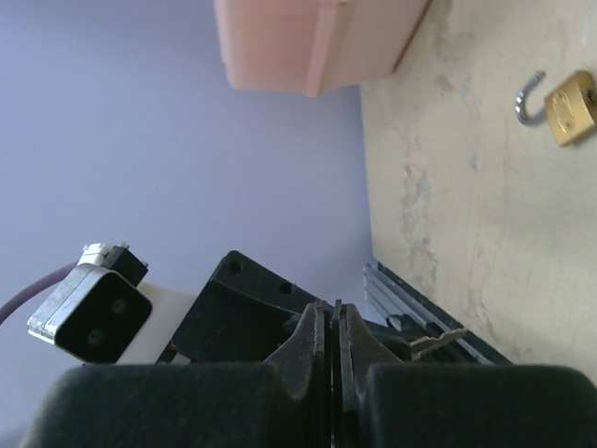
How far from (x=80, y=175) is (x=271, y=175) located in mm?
298

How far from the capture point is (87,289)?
208 millimetres

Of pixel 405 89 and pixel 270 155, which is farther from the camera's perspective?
pixel 270 155

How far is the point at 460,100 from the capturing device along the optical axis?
376 mm

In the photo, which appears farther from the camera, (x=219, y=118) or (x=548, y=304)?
(x=219, y=118)

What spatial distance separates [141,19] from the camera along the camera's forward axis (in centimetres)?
64.7

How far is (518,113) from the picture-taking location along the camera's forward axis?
0.292m

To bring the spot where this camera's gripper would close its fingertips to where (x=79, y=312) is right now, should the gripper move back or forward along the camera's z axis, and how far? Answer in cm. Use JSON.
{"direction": "forward", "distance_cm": 5.8}

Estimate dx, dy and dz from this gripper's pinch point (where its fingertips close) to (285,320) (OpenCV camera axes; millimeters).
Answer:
(-20, 24, 73)

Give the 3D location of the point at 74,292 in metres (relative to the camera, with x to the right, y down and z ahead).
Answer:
(-0.109, 0.034, 0.209)

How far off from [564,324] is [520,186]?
0.362 feet

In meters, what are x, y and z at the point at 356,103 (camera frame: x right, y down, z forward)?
(0.104, -0.214, 0.713)

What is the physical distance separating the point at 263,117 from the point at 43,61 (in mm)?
329

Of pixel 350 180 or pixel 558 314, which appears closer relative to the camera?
pixel 558 314

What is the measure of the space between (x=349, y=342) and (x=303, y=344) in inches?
0.42

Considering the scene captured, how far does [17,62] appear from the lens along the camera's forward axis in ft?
2.080

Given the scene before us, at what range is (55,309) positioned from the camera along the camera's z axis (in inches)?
8.09

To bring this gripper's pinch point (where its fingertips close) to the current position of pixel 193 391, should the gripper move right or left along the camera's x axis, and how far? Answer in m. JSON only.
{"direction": "left", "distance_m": 0.022}

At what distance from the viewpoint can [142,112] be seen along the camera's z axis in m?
0.668

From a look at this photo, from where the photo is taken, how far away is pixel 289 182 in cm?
71.8

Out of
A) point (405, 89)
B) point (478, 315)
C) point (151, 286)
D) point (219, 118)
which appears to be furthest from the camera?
point (219, 118)

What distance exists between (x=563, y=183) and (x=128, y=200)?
0.623m

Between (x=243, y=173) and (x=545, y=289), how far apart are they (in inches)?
20.36

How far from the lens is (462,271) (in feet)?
1.367

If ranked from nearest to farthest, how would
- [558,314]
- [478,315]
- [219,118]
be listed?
[558,314]
[478,315]
[219,118]

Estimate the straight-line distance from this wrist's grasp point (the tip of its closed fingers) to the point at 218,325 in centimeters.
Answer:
10.3

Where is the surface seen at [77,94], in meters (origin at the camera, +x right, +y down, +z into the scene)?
(-0.334, -0.197, 0.652)
